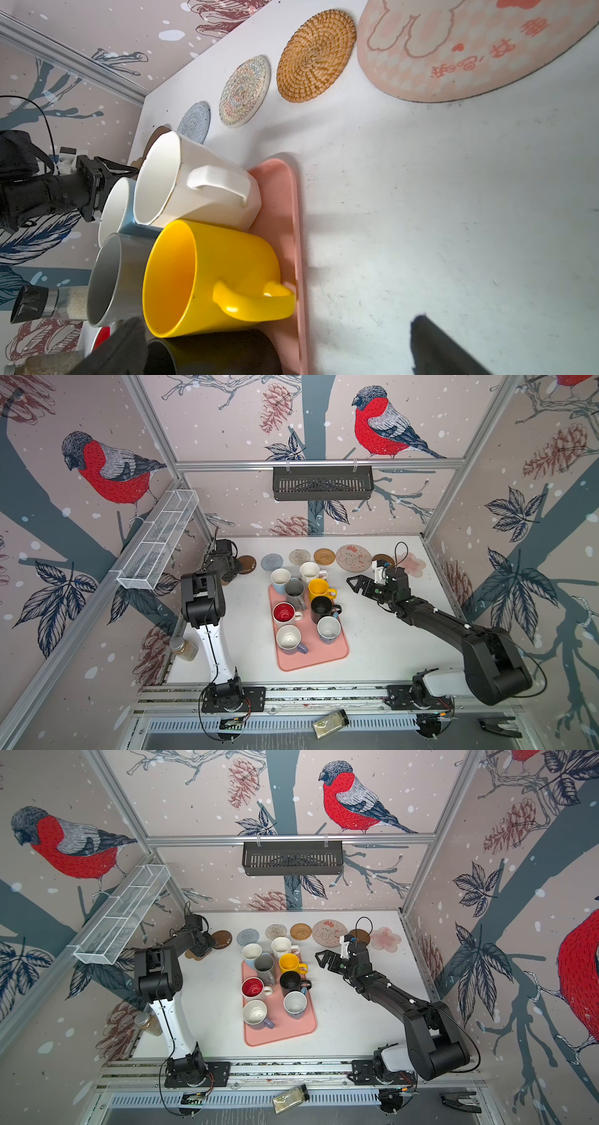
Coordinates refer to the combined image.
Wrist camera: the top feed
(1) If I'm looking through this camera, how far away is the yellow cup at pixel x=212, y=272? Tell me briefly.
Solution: Estimated at 0.189 meters.
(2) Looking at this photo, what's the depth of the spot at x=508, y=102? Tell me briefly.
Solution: The depth is 0.185 meters.
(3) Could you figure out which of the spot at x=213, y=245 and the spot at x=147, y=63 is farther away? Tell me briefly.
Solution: The spot at x=147, y=63 is more distant.
